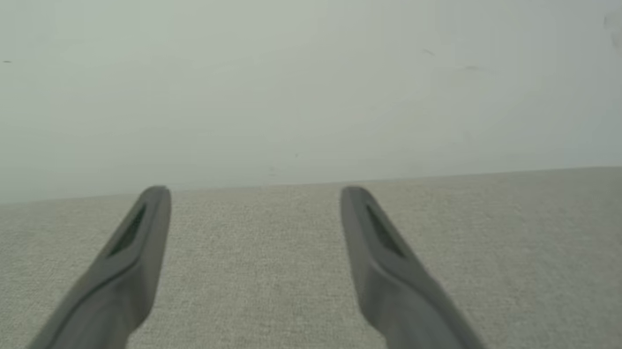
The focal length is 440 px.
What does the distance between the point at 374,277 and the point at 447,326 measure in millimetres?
16

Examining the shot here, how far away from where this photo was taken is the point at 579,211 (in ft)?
1.243

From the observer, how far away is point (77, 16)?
0.557 meters

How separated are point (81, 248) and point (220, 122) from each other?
290 millimetres

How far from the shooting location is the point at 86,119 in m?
0.620

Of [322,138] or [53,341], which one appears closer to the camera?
[53,341]

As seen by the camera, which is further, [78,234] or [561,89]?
[561,89]

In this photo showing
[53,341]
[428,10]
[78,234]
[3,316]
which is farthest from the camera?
[428,10]

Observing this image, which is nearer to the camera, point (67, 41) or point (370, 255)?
point (370, 255)

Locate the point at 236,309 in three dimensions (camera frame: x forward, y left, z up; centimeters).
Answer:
(29.1, 5.2, -9.3)

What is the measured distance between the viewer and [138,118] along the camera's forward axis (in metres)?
0.615

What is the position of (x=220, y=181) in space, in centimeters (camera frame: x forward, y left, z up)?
(65.2, 14.0, -1.1)

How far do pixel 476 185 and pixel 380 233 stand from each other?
0.374 meters

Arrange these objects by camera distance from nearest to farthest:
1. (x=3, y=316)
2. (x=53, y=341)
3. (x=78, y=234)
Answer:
(x=53, y=341) → (x=3, y=316) → (x=78, y=234)

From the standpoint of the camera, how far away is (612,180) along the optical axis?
43.4cm

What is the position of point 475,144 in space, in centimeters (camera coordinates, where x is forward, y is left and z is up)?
(61.2, -21.7, 4.0)

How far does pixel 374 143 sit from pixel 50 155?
508 mm

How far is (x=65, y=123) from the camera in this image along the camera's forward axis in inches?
24.61

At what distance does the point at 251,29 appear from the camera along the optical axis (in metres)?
0.558

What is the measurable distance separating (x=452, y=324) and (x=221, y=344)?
0.222 meters

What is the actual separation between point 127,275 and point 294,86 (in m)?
0.531

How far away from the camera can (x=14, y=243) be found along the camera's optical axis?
396 mm

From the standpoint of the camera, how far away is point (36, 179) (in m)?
0.670
